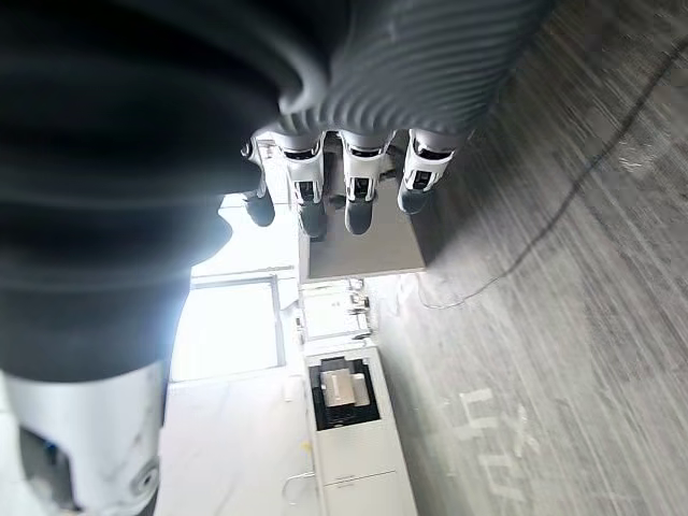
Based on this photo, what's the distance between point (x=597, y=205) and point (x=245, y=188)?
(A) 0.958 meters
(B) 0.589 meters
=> A
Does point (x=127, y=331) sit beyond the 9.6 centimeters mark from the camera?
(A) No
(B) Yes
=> A
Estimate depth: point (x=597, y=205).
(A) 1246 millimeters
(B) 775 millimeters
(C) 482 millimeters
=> B
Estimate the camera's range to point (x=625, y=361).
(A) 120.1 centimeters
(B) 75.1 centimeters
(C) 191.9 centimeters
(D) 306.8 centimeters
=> B
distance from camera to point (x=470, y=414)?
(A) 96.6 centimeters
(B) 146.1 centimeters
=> B
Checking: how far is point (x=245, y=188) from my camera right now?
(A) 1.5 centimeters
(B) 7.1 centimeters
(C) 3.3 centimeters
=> B
